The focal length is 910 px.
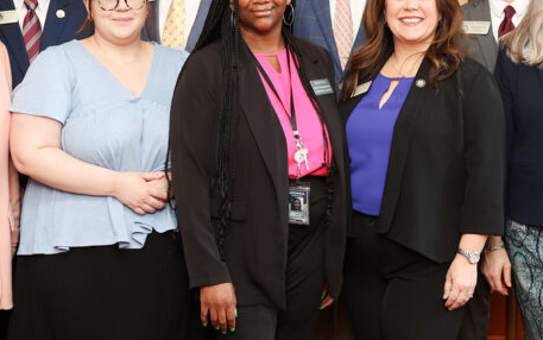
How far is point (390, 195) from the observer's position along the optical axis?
2564mm

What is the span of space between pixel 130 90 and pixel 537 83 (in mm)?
1178

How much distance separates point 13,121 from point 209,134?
60 cm

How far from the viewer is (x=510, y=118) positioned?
2.72 m

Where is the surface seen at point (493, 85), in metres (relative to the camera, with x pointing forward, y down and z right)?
(2.58, -0.24, 0.62)

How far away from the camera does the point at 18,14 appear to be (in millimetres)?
3164

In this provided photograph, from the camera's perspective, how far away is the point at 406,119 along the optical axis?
256 cm

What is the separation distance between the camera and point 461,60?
8.55ft

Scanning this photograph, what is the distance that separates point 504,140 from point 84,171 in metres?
1.18

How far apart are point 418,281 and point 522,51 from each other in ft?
2.45

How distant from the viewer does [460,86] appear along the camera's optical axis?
8.45 ft

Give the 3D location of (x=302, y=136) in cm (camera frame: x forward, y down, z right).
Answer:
(254, -9, 9)

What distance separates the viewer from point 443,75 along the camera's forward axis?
2.57 meters

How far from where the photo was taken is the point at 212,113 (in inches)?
97.8

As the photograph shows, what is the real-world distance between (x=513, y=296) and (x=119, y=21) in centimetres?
185

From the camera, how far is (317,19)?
3480mm

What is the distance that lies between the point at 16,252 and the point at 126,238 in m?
0.42

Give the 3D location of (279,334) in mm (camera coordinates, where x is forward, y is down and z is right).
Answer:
(2600, 469, 23)
